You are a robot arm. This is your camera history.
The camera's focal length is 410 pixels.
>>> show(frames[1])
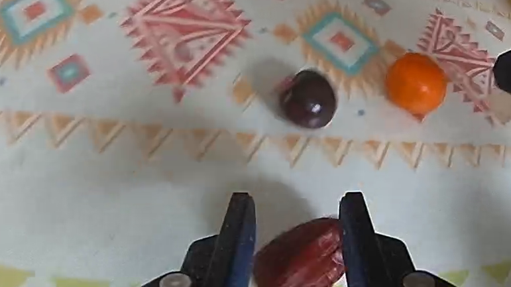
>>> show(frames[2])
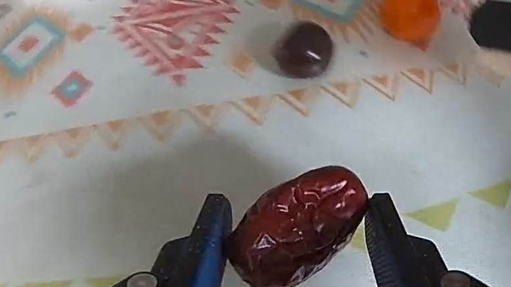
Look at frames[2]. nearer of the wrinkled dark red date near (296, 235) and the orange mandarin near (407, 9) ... the wrinkled dark red date
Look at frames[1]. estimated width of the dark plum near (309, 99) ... 0.03 m
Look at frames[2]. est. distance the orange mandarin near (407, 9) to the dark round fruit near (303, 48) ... 0.06 m
